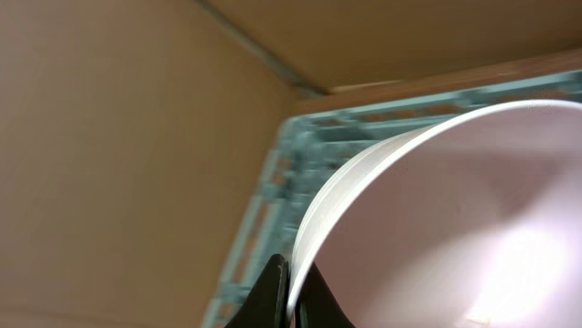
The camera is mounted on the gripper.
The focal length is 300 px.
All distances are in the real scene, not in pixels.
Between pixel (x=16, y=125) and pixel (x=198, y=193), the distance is 325 mm.
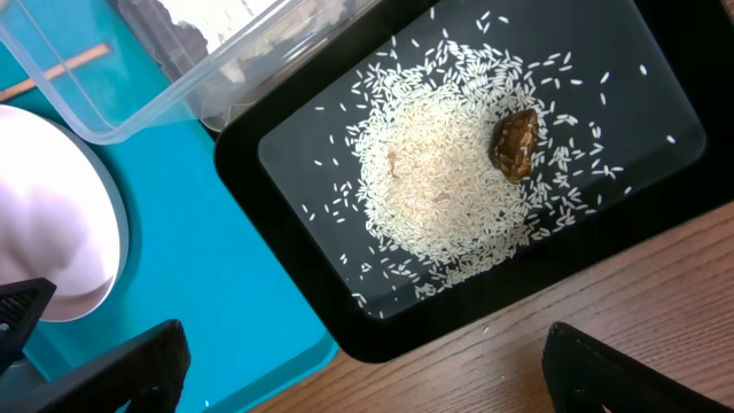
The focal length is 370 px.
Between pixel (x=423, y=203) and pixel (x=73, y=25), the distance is 235 mm.
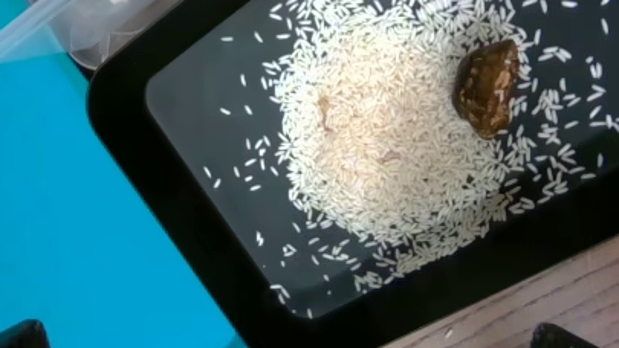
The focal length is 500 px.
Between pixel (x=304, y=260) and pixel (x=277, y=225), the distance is 26 mm.
